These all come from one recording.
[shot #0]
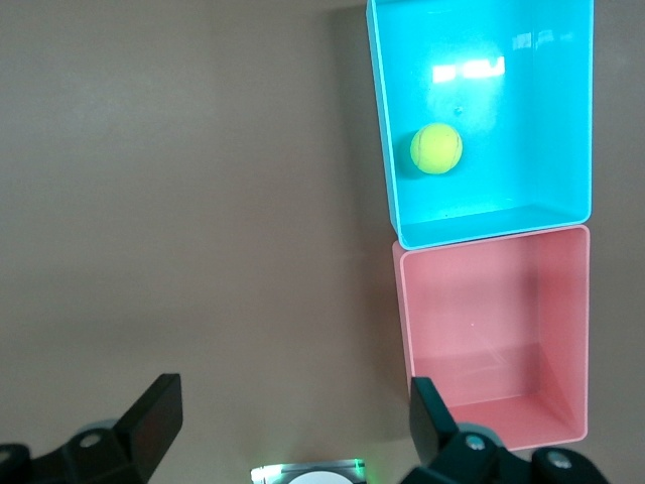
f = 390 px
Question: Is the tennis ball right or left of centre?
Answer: Right.

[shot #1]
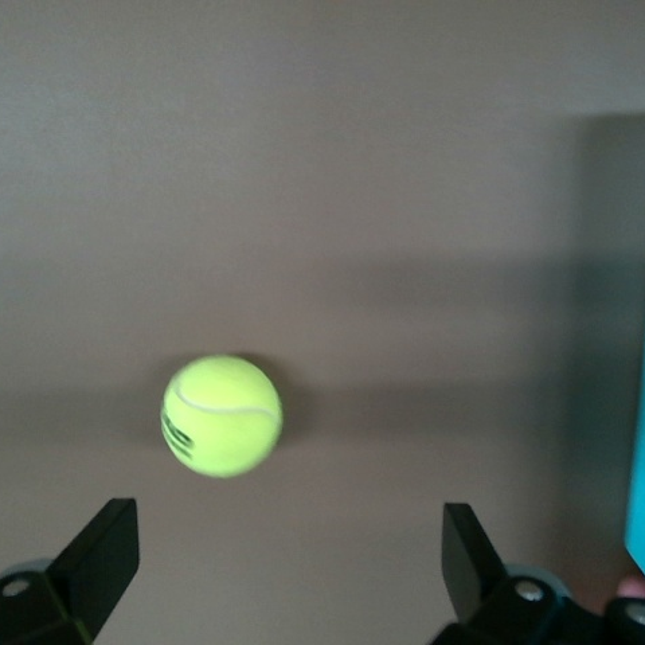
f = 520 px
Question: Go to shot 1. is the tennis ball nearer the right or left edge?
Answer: Left.

